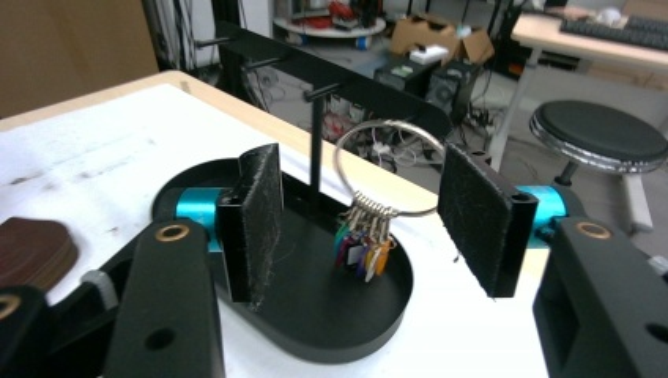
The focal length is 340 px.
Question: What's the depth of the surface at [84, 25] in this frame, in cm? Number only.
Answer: 153.6

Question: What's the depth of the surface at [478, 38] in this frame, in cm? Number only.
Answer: 236.8

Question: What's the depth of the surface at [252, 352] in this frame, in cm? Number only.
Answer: 28.3

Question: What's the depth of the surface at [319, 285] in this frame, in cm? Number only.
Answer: 33.5

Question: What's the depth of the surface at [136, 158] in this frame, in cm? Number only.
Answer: 47.2

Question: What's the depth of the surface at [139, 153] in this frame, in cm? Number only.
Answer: 48.1

